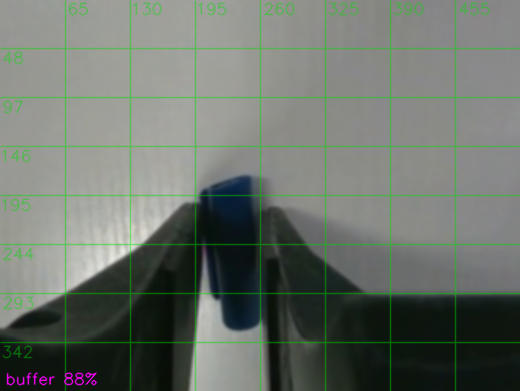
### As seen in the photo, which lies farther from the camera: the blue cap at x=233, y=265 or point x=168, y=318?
The blue cap at x=233, y=265 is the farther one.

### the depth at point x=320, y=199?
About 14.9 cm.

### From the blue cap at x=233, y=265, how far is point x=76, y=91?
6.3 cm or so.

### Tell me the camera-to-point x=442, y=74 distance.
About 13.7 cm.

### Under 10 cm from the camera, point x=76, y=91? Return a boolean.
false

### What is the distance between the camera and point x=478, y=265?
It's roughly 15.1 cm from the lens.

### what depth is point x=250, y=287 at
Point x=250, y=287 sits about 15.4 cm away.

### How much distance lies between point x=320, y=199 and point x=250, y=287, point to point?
About 3.1 cm apart.

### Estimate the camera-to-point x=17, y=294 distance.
Maybe 16.5 cm.

